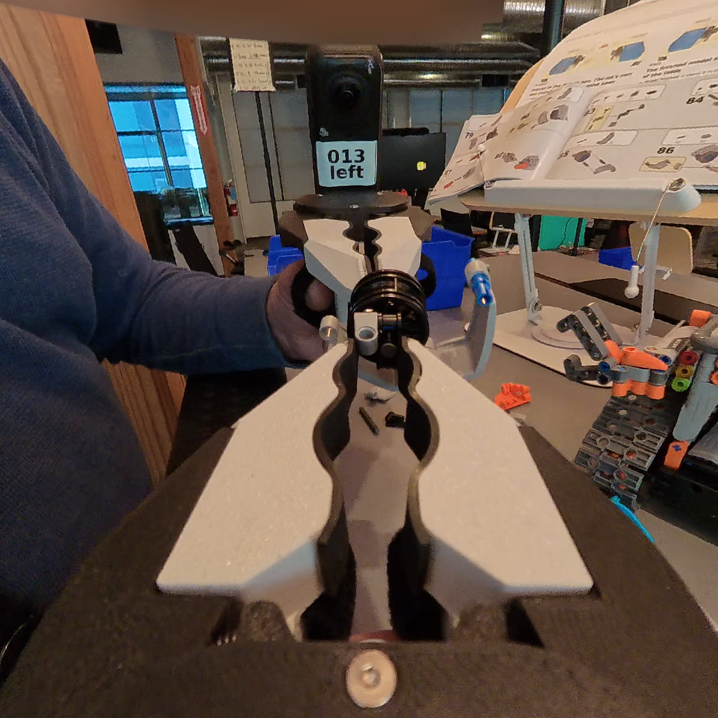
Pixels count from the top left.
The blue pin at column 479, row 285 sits 14.9 centimetres from the camera.
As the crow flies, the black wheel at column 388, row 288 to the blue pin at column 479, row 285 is 3.2 centimetres.
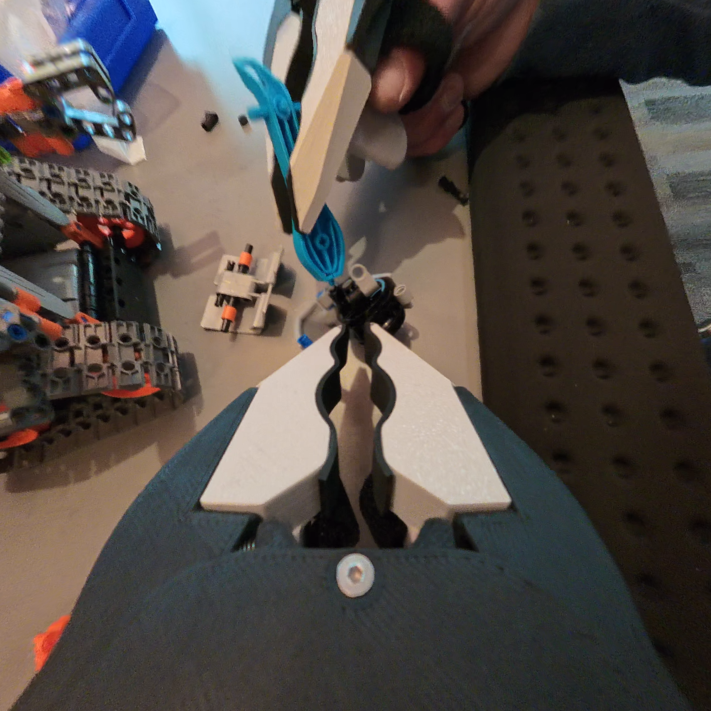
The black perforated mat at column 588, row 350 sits 14.8 centimetres from the camera.
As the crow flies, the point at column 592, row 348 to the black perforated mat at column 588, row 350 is 0.2 centimetres.
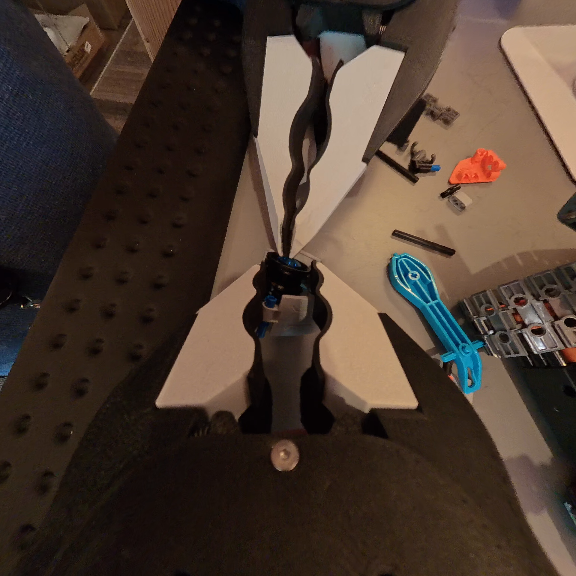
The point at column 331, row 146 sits 11.6 centimetres from the camera.
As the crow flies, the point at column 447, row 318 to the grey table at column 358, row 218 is 9.6 centimetres.
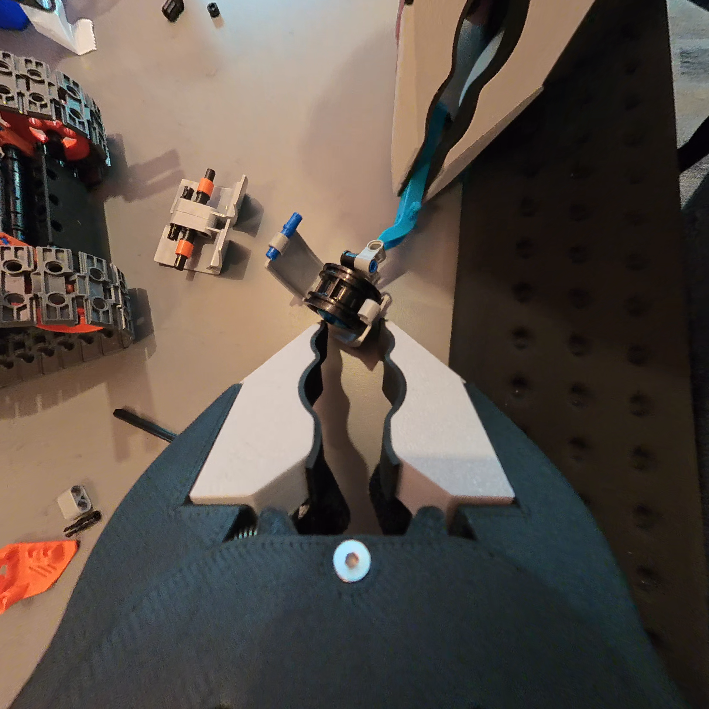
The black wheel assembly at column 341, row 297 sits 12.3 centimetres from the camera.
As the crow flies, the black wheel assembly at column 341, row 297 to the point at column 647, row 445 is 13.7 centimetres.
